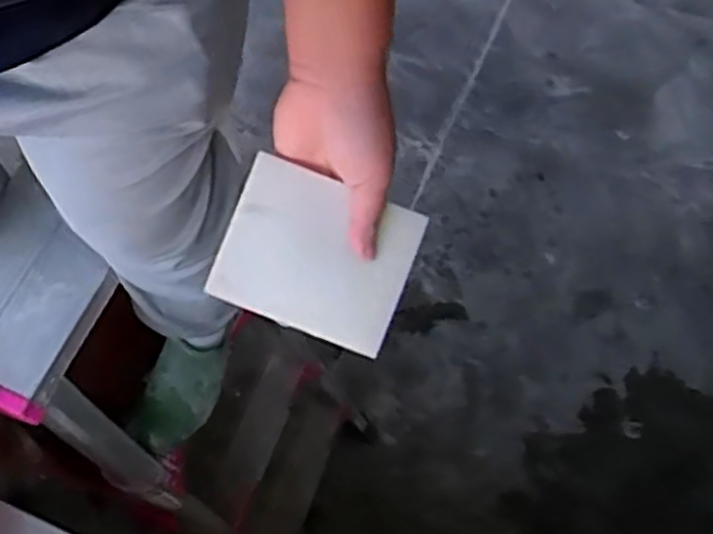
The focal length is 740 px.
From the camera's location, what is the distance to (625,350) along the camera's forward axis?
1.871 m

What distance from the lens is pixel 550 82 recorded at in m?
2.267

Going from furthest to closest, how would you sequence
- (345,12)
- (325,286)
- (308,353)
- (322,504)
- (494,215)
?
1. (494,215)
2. (322,504)
3. (308,353)
4. (325,286)
5. (345,12)

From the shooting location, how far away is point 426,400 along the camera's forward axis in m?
1.789

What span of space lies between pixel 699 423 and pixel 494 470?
54.8 centimetres

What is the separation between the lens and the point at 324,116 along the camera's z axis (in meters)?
0.447

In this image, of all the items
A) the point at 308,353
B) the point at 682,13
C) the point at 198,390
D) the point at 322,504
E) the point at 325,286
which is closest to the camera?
the point at 325,286

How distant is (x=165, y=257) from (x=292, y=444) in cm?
99.9

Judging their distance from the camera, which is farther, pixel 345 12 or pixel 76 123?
pixel 76 123

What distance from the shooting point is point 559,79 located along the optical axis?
88.41 inches

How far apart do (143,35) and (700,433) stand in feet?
5.838

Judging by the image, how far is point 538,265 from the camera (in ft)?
6.562

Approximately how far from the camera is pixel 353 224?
467mm

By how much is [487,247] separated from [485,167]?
0.254 meters

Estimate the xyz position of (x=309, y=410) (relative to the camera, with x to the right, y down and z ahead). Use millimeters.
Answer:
(-97, 297, 1522)

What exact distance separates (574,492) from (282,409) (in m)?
0.835

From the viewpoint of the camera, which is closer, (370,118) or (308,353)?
(370,118)

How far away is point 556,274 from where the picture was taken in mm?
1985

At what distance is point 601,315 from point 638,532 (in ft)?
1.772

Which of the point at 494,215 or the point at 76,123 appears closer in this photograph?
the point at 76,123

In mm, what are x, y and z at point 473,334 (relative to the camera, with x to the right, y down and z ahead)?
(303, 176, 1903)

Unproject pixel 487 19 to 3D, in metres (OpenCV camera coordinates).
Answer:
(0.409, -0.776, 2.296)

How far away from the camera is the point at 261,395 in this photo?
1.318 metres
